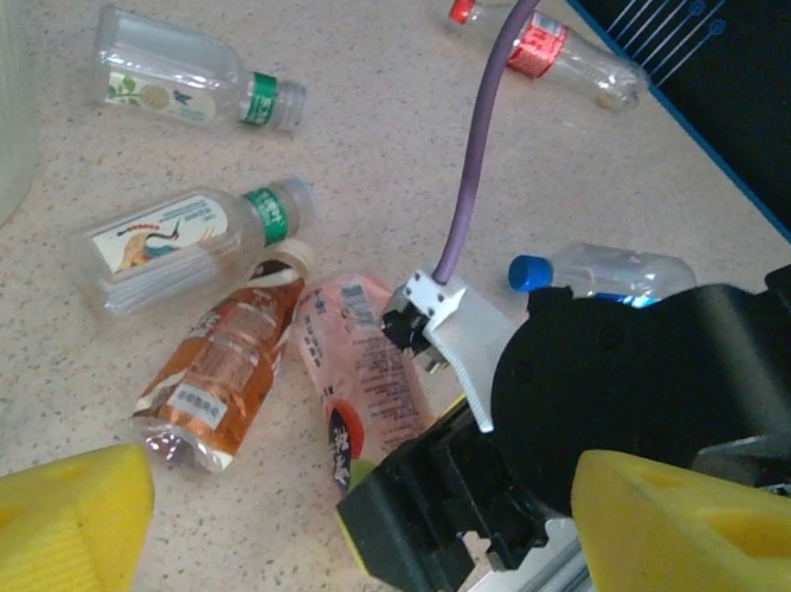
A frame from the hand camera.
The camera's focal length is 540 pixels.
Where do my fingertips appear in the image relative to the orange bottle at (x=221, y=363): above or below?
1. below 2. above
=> 1.
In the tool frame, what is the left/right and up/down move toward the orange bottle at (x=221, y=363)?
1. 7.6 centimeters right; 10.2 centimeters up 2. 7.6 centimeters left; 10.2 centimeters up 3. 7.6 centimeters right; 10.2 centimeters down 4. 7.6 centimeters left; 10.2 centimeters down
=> 4.
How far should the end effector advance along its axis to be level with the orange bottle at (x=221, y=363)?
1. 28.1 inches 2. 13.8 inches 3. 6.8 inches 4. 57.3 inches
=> 3.
